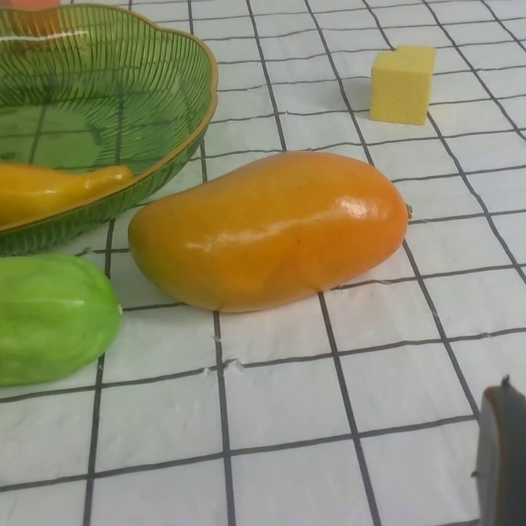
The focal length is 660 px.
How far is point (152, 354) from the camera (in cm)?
27.6
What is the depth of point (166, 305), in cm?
29.8
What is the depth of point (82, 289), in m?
0.247
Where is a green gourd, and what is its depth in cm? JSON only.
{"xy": [9, 318], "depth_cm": 23.8}
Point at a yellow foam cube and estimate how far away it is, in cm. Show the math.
Location: (402, 68)
Edges: (397, 123), (405, 45)
Span in pixels = sqrt((405 - 397)^2 + (123 - 45)^2) = 78 px
Physical span ≈ 4.8 cm
Depth = focal length * physical span / span in pixels = 660 * 4.8 / 78 = 40.6 cm
